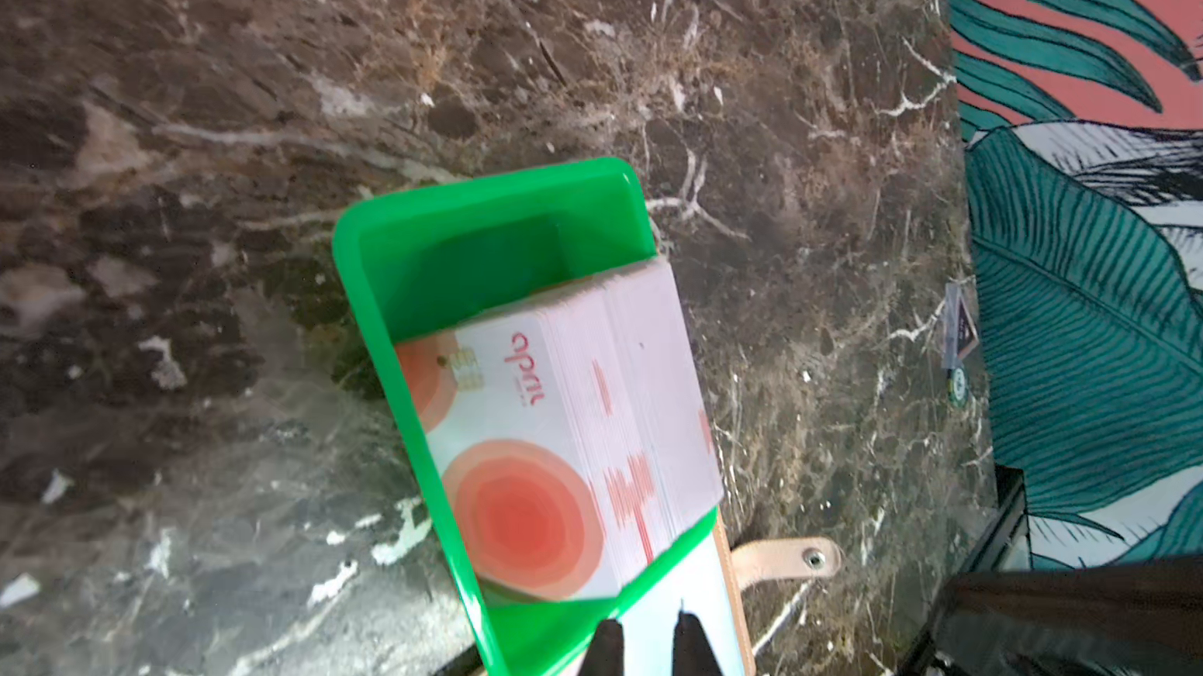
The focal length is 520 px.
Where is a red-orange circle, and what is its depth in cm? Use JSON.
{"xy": [522, 501], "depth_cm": 15.5}
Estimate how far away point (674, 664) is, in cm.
8.1
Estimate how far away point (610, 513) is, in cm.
15.7
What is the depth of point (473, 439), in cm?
15.3
